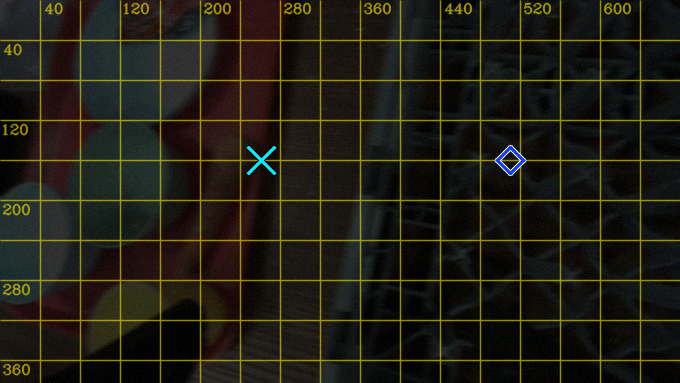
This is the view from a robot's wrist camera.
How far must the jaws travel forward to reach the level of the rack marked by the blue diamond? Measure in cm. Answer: 17.9 cm
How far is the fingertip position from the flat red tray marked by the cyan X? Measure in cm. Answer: 24.2 cm
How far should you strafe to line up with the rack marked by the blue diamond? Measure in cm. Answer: Right: 13.2 cm
